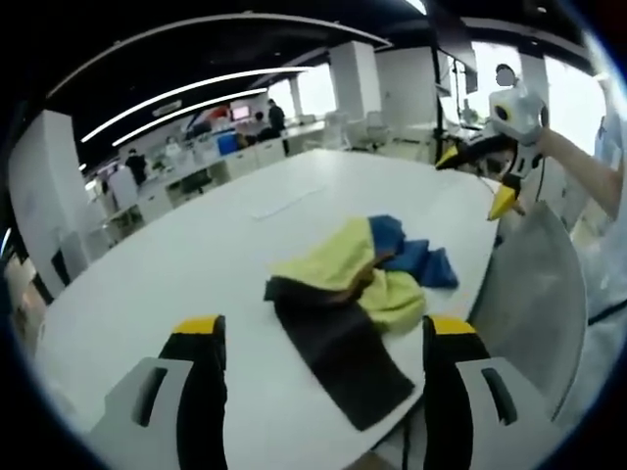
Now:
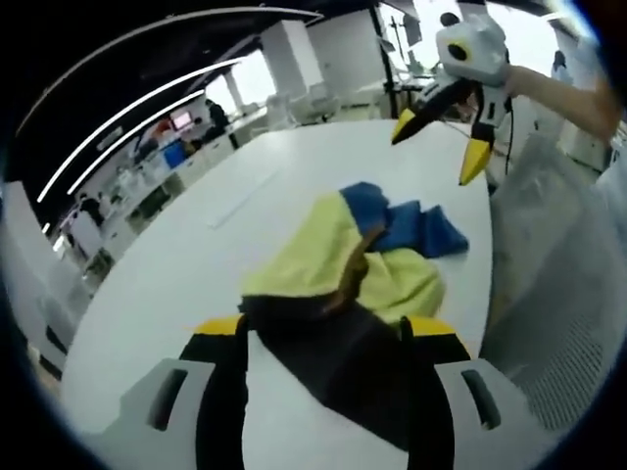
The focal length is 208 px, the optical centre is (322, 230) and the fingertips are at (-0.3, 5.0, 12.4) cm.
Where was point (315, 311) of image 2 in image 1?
[321, 300]
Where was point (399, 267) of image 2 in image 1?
[394, 284]
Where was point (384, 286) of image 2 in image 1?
[379, 295]
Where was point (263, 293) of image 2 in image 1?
[289, 277]
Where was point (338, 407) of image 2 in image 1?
[321, 377]
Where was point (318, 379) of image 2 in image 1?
[312, 351]
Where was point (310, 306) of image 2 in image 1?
[319, 295]
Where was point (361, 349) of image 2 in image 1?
[349, 334]
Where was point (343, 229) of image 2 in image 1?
[362, 247]
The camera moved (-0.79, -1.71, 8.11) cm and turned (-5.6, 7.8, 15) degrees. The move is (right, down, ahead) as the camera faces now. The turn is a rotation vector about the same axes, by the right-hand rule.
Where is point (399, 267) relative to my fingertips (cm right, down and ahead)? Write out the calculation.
Match in image 1: (394, 284)
Lens distortion: too large to triangulate
Depth ≈ 23.9 cm
Right of the camera ≈ 9.4 cm
Down from the camera ≈ 4.6 cm
Offset = (right, down, depth) − fingertips = (9.4, 4.6, 23.9) − (-0.3, 5.0, 12.4) = (9.7, -0.4, 11.5) cm
Would closing now pinch that exact spot? no
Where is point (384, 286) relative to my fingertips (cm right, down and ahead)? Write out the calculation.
Match in image 1: (379, 295)
Lens distortion: small
Without the rotation = (379, 295) rotated by (5.6, -7.8, -15) degrees = (360, 259)
Shift in y = 259 − 286 = -27 px
Pixels from centre = 259 − 230 = 29 px
Depth = (focal length × move down − pixels from centre × move ahead) ÷ shift = (208 × (-1.71) − 29 × 8.11) ÷ (-27) = (-355.68 − 235.19) ÷ (-27) = -590.87 ÷ (-27) = 21.9 cm
Right of the camera ≈ 6.9 cm
Down from the camera ≈ 6.3 cm
Offset = (right, down, depth) − fingertips = (6.9, 6.3, 21.9) − (-0.3, 5.0, 12.4) = (7.2, 1.3, 9.5) cm
Would closing now pinch that exact spot? no
